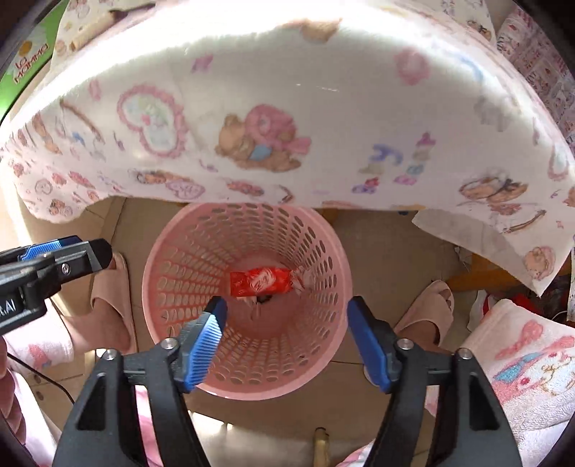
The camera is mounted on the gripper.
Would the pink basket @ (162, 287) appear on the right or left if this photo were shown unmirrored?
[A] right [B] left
[B] left
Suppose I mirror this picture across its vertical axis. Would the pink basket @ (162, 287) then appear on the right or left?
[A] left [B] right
[B] right
